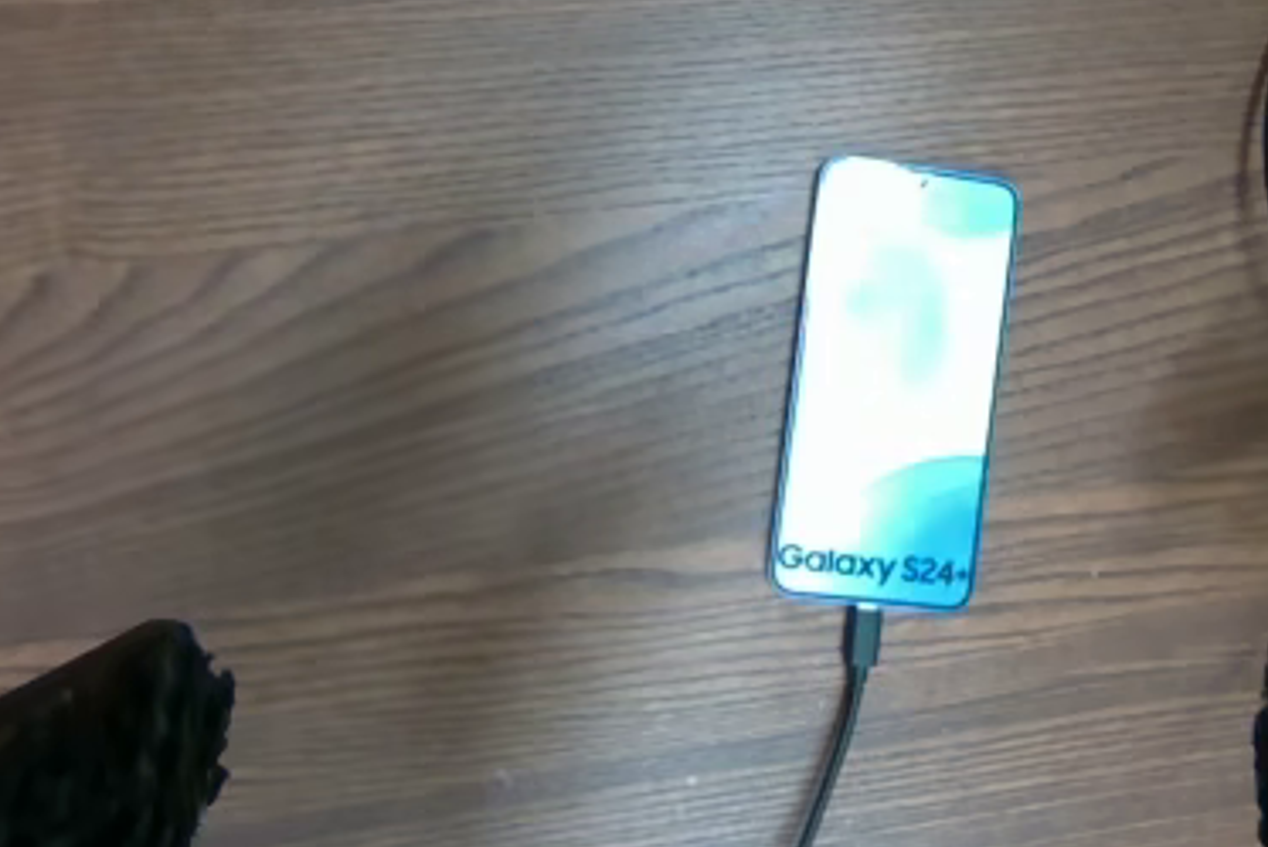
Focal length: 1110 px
the phone at 912,226 - width (inches) ... 3.0
longest side of the phone at 912,226 (inches) ... 6.2
